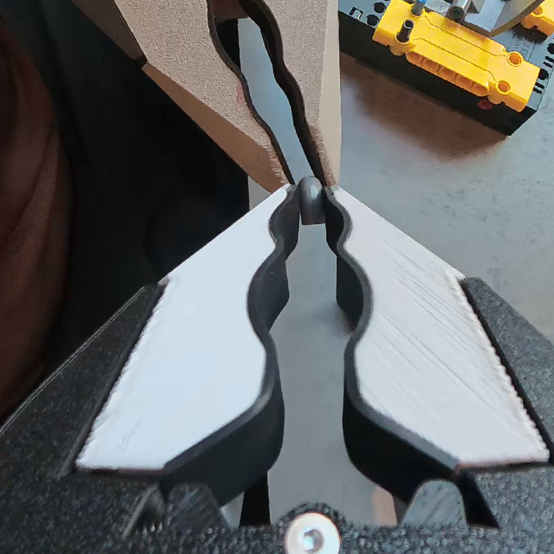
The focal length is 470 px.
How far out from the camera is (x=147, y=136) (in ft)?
1.055

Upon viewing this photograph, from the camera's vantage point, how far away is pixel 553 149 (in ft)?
0.724

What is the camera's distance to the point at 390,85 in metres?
0.224

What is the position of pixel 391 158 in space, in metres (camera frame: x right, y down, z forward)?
(0.056, -0.057, 0.216)

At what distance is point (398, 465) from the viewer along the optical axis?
0.232ft

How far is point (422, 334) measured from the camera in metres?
0.083

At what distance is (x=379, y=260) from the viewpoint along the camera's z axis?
0.332 ft

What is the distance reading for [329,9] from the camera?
0.454 ft

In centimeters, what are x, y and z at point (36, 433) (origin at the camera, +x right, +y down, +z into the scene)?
(-3.3, 2.2, 7.2)

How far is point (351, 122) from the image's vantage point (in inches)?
8.63

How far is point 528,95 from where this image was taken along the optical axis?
189 mm

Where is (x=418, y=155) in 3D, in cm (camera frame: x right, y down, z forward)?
(6.9, -5.9, 21.7)
